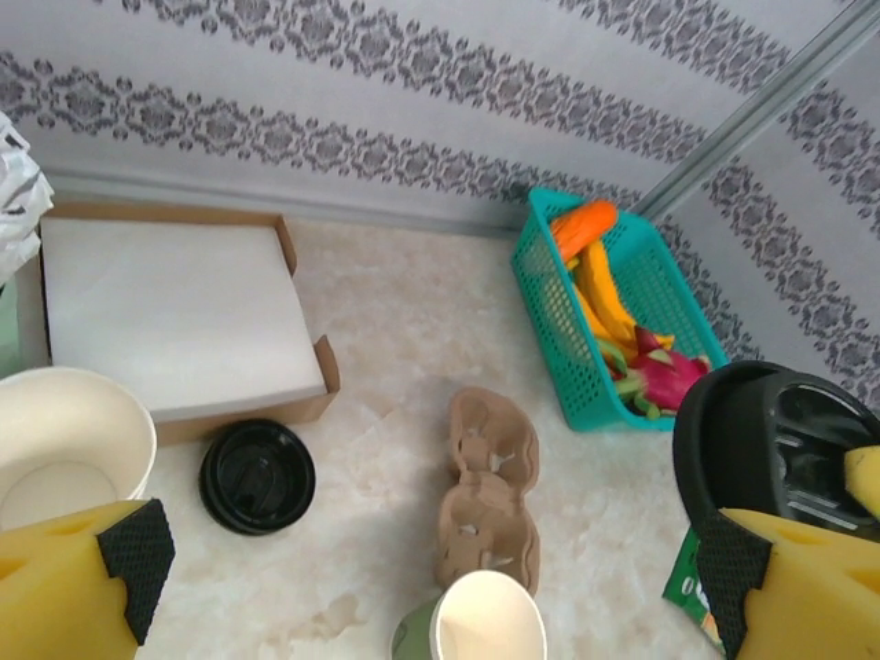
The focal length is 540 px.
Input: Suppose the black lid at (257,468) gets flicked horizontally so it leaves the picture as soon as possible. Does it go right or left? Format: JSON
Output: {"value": "left"}
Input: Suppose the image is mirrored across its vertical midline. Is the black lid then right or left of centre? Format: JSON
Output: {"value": "right"}
